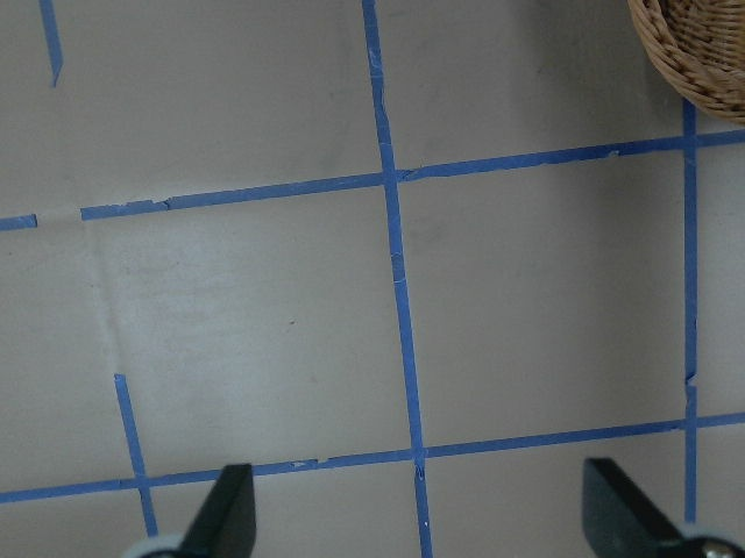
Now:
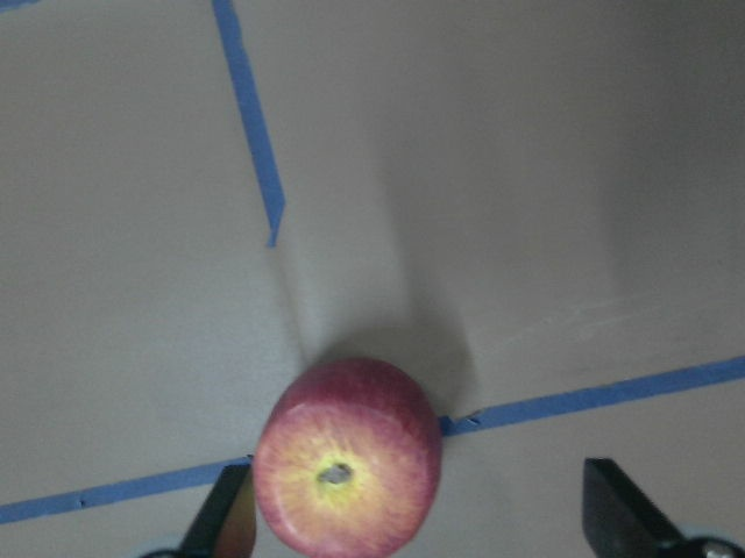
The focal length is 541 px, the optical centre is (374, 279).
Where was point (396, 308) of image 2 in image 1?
[124, 132]
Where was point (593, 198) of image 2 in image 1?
[236, 80]
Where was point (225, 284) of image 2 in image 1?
[24, 106]
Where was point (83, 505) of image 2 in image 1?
out of view
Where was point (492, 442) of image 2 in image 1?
[177, 218]
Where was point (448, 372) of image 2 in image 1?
[153, 174]
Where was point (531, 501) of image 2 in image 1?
[197, 255]
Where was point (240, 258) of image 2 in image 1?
[34, 92]
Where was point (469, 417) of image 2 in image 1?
[164, 202]
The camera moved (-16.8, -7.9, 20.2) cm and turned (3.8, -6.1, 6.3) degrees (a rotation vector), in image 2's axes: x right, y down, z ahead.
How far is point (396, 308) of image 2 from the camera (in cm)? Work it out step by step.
Same point in image 1: (124, 132)
Lens distortion: small
Corrected for the turn = (124, 132) rotated by (-3.8, 6.1, -6.3) degrees = (182, 199)
Parallax in x = 182 - 396 = -214 px
Pixels from centre = 182 - 374 = -192 px
Depth = (focal length · move right - pixels from centre · move ahead) / parallax = (541 · (-16.8) - (-192) · 20.2) / (-214) = (-9088.8 - (-3878.4)) / (-214) = -5210.4 / (-214) = 24.3 cm
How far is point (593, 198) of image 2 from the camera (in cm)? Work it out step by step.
Same point in image 1: (236, 80)
Lens distortion: small
Corrected for the turn = (236, 80) rotated by (-3.8, 6.1, -6.3) degrees = (280, 136)
Parallax in x = 280 - 593 = -313 px
Pixels from centre = 280 - 374 = -94 px
Depth = (focal length · move right - pixels from centre · move ahead) / parallax = (541 · (-16.8) - (-94) · 20.2) / (-313) = (-9088.8 - (-1898.8)) / (-313) = -7190 / (-313) = 23.0 cm
